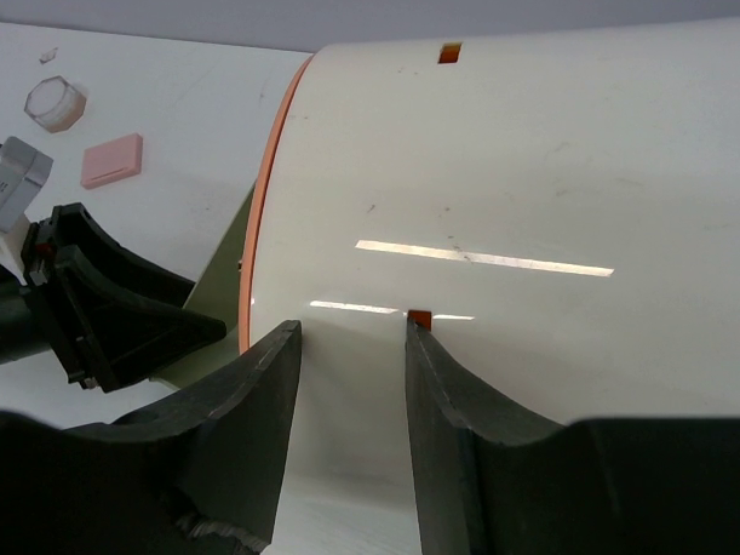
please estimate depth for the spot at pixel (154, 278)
Roughly 35.8cm.
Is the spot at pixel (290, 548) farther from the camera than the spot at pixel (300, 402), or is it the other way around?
The spot at pixel (290, 548) is further.
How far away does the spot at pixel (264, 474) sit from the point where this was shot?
Somewhere near 10.1cm.
